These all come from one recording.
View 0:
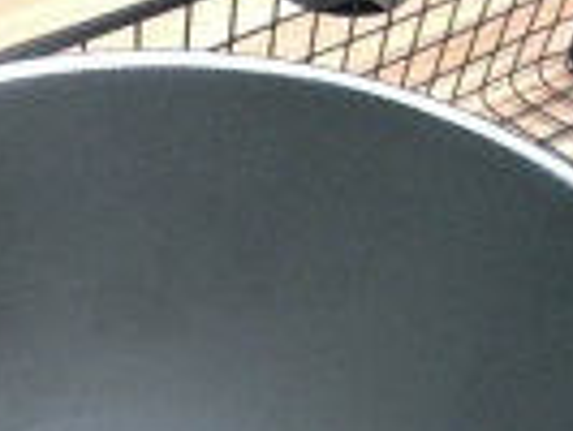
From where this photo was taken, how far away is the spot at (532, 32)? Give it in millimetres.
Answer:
350 millimeters
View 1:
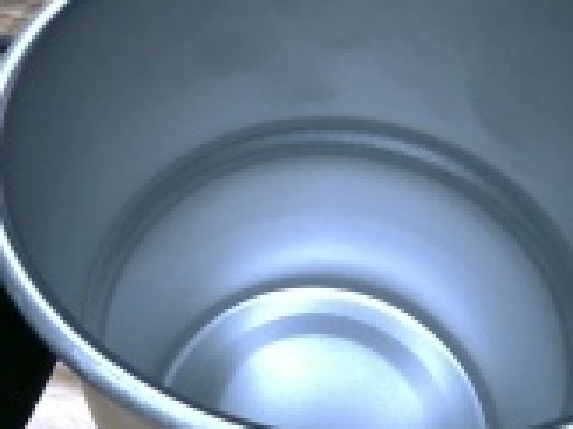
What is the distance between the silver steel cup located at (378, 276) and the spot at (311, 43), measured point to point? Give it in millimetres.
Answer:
45 millimeters
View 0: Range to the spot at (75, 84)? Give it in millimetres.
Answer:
94 millimeters
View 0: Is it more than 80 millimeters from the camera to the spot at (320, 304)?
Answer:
yes
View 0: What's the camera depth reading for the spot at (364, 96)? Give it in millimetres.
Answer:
97 millimeters
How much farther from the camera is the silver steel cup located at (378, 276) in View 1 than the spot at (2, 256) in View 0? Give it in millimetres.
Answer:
32 millimeters
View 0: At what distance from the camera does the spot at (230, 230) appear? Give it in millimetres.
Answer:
106 millimeters
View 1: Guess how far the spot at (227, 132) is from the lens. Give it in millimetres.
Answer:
109 millimeters
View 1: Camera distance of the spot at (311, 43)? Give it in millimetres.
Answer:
102 millimeters
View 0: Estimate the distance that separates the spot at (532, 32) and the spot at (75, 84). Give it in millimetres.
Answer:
278 millimeters
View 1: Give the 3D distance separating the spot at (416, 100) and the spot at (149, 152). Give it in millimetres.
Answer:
38 millimeters
